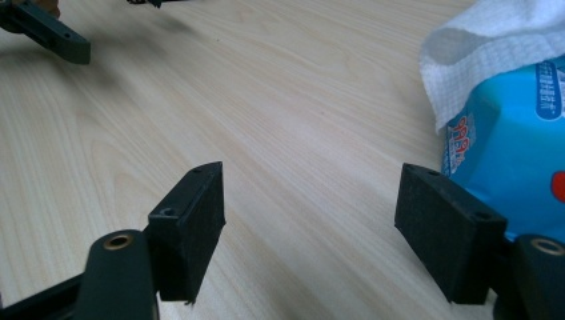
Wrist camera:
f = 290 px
Input: distance camera the pack at x=505, y=160
Tell me briefly.
Output: Roughly 96 millimeters from the viewpoint.
Input: dist the pack at x=505, y=160 to the point at x=168, y=150? Tell me briefly.
Output: Roughly 172 millimeters.
Input: In this photo, does the point at x=168, y=150 lie less than 360 millimeters from the point the shot was taken from? Answer yes or no.
Output: Yes.
Input: The point at x=528, y=199 vs the point at x=321, y=83: is the first one nearer the camera? Answer yes or no.
Output: Yes.
Input: Looking at this photo, what's the depth of the point at x=505, y=295? Tell me briefly.
Output: I'd estimate 63 millimeters.
Input: camera to the point at x=101, y=48 distance pls
Tell me briefly.
Output: Somewhere near 285 millimeters.
